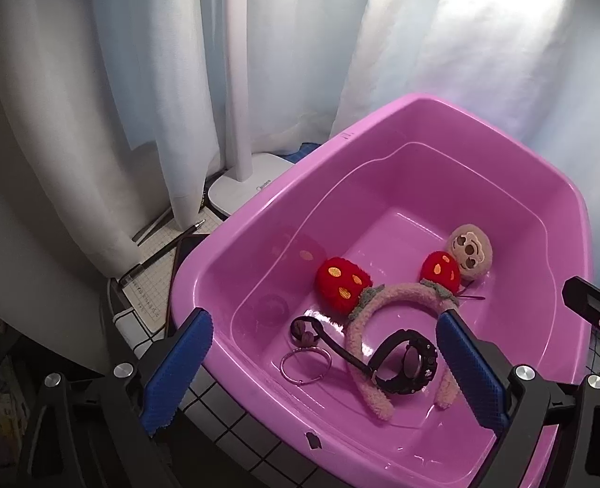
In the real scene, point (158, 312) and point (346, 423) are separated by twenty-five centimetres, point to point.
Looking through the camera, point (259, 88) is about thirty-three centimetres away.
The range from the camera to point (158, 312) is thirty-two centimetres.
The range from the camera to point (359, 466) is ten centimetres.
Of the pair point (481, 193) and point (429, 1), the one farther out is point (481, 193).
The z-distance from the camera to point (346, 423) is twenty-six centimetres.
